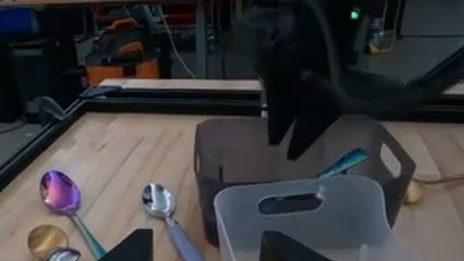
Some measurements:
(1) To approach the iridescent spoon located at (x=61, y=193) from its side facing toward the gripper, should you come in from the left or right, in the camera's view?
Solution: Right
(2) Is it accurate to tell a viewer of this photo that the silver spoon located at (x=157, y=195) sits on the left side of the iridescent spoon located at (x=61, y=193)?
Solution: No
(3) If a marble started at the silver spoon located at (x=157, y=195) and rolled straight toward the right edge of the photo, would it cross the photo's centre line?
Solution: Yes
